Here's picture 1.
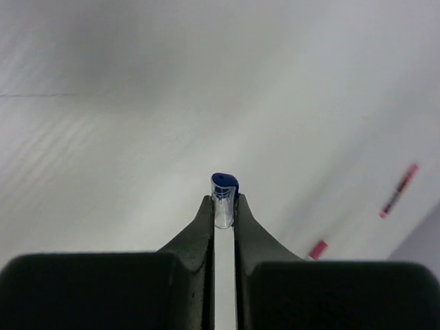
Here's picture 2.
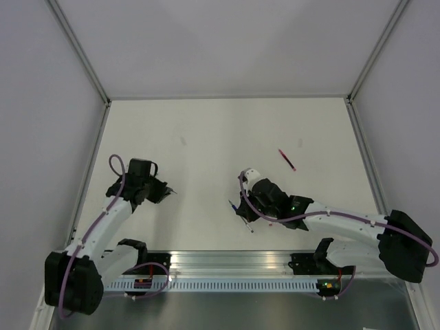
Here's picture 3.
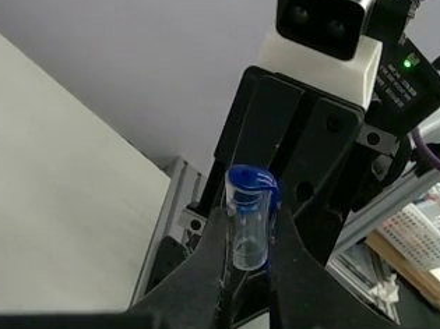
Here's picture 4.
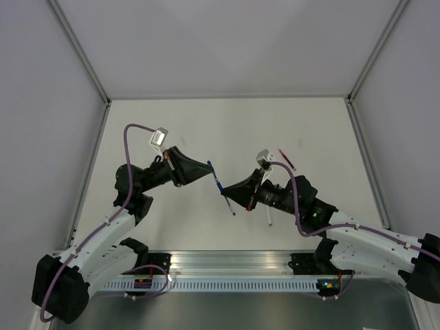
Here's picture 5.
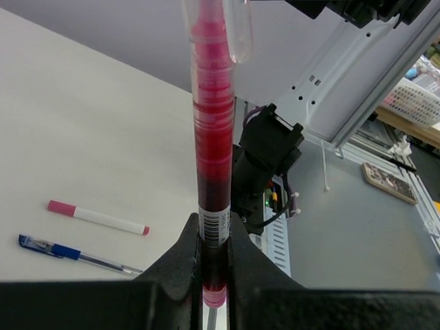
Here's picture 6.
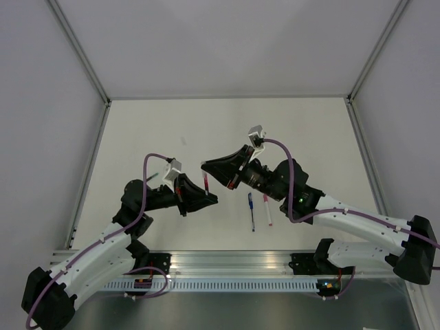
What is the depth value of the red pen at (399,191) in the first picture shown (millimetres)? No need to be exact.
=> 518 mm.
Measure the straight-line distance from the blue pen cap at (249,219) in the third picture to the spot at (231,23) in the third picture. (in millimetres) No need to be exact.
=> 682 mm.
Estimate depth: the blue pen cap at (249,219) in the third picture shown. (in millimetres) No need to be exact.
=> 130 mm.
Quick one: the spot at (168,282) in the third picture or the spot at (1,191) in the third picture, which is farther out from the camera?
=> The spot at (1,191) in the third picture.
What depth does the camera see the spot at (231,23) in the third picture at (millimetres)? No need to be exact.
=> 777 mm.
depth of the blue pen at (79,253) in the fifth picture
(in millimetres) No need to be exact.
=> 371 mm.
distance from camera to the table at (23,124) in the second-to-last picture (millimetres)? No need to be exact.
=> 477 mm.
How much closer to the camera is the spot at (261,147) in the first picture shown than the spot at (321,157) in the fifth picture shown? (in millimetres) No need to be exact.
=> 527 mm.
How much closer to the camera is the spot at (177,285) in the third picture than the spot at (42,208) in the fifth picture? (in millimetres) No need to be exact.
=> 304 mm.
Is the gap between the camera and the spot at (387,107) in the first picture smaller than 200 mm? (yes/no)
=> No.
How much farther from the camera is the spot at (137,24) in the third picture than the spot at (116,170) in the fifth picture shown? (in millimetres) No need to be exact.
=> 298 mm.
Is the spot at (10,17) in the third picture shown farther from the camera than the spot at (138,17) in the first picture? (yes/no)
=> Yes.
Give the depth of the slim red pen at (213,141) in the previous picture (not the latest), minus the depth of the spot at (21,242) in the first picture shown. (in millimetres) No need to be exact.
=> -103 mm.
